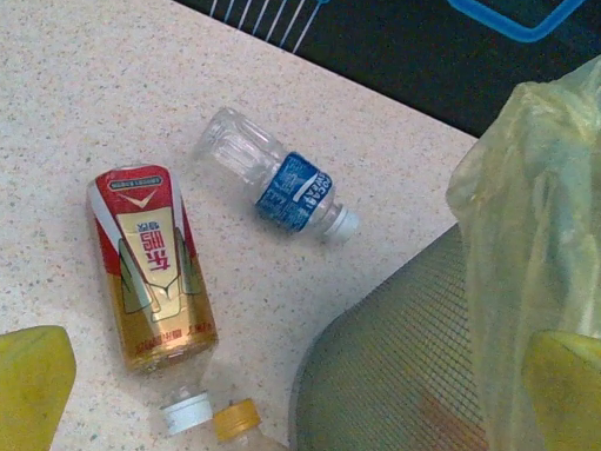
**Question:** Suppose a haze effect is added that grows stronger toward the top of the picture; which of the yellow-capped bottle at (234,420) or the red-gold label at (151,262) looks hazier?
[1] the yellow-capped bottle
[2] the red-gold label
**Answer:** [2]

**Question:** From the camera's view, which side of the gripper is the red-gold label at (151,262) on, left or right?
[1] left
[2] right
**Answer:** [1]

